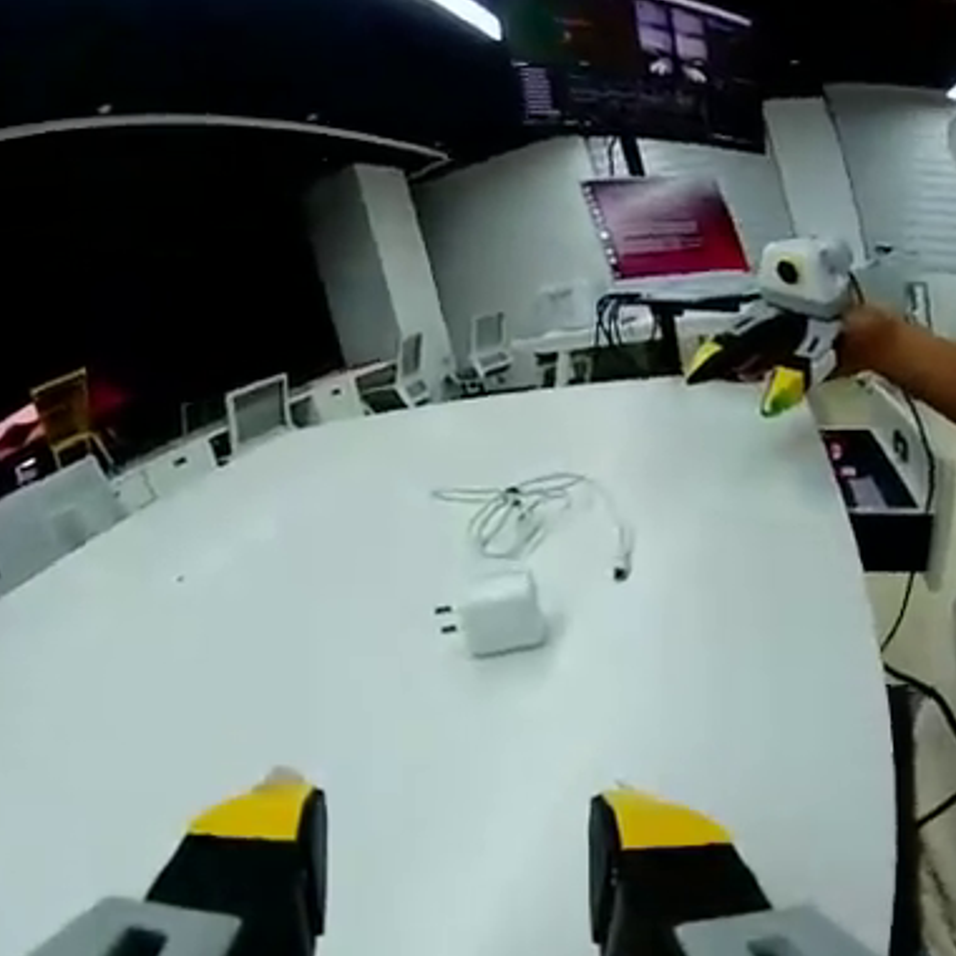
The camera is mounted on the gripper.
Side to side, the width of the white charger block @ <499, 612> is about 0.04 meters.
